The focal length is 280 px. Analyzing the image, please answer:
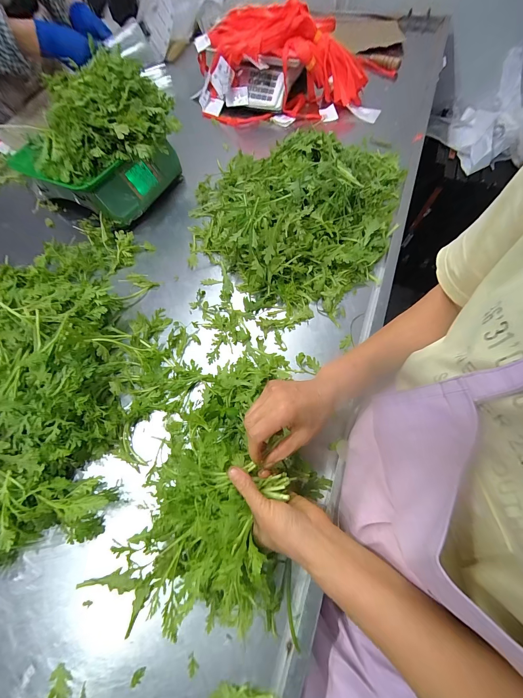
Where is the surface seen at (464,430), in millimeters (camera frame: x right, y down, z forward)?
(123, 49, 171)

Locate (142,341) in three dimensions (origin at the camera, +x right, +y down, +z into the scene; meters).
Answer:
(-0.204, -0.013, 0.484)

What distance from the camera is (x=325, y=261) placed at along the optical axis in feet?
1.691

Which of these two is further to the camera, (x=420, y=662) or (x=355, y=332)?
(x=355, y=332)

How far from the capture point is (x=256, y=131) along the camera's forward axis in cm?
78.7

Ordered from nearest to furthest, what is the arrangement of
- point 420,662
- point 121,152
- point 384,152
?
point 420,662
point 121,152
point 384,152

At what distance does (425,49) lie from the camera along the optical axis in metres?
0.901

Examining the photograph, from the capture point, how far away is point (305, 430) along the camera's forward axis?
31.9 cm

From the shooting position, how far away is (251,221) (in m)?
0.507

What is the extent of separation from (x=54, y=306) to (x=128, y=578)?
1.342 feet

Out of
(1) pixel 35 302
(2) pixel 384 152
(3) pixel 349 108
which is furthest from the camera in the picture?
(3) pixel 349 108

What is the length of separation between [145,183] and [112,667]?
0.776 m

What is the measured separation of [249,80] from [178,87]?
8.51 inches

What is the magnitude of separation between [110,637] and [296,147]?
0.826 meters

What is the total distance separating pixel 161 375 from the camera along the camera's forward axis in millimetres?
465

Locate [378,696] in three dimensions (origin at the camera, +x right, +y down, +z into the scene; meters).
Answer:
(0.131, 0.388, 0.317)

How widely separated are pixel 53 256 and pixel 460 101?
139.9 centimetres

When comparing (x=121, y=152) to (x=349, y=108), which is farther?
(x=349, y=108)

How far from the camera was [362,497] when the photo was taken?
11.86 inches

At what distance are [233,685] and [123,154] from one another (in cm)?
79.4

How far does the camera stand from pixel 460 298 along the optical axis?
30.1cm

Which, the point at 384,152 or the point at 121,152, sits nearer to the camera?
the point at 121,152

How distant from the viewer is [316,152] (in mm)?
557
